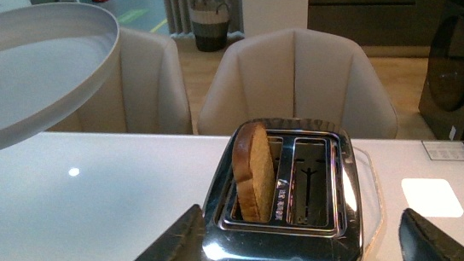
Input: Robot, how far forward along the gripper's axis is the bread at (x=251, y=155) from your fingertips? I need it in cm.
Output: 21 cm
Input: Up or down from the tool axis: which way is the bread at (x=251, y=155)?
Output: down
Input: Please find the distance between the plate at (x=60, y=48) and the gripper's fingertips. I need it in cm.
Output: 33 cm
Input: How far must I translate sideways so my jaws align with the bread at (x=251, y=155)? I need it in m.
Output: left by 0.03 m
